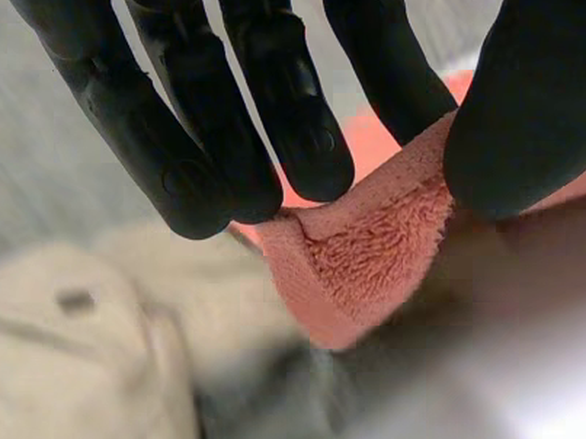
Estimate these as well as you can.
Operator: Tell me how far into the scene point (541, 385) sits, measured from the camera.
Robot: Measured from the camera, point (541, 385) is 19.2 cm away.
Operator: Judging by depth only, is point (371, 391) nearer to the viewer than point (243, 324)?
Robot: Yes.
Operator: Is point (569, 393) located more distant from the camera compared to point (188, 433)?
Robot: No.
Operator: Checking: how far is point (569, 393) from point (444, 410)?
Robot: The Euclidean distance from point (569, 393) to point (444, 410) measures 4.3 cm.
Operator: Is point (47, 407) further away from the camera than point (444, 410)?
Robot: Yes.
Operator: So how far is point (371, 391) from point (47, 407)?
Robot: The Euclidean distance from point (371, 391) to point (47, 407) measures 13.9 cm.
